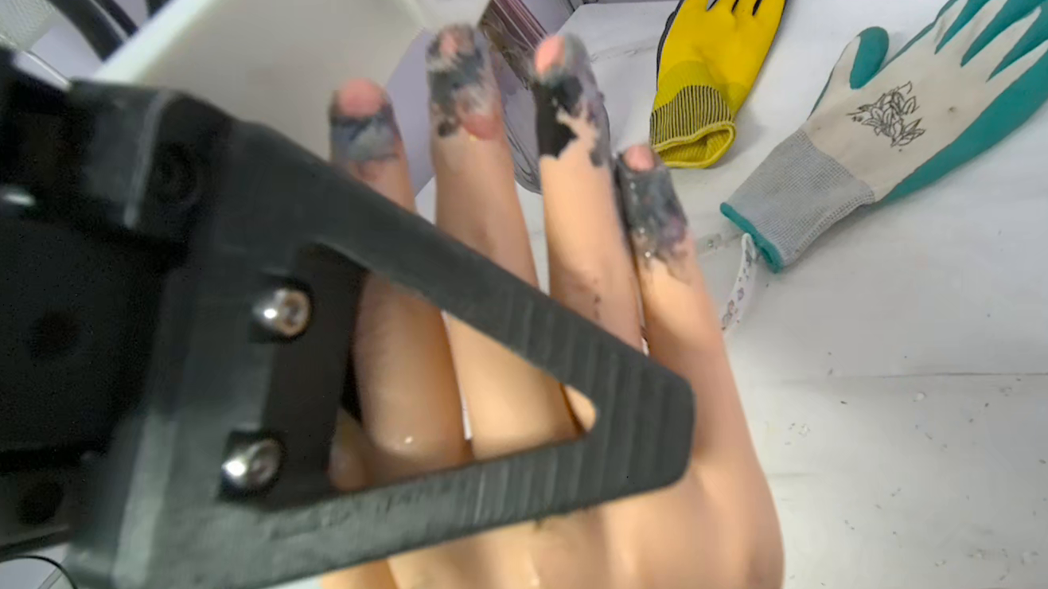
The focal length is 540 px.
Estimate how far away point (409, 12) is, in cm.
11.5
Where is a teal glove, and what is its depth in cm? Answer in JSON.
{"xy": [908, 117], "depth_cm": 32.3}
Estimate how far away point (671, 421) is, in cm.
8.1
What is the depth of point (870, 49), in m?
0.36
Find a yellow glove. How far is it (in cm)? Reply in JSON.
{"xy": [717, 37], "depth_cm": 45.1}
